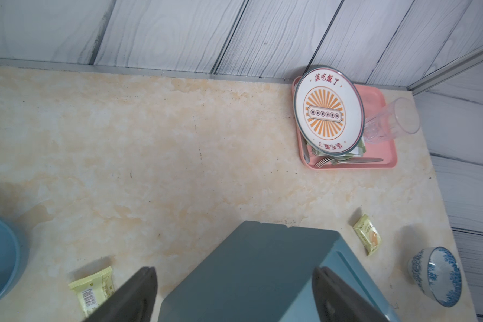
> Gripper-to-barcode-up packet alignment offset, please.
Left: 19.2 cm, down: 17.1 cm.
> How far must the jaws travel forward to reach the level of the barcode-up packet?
9.5 cm.
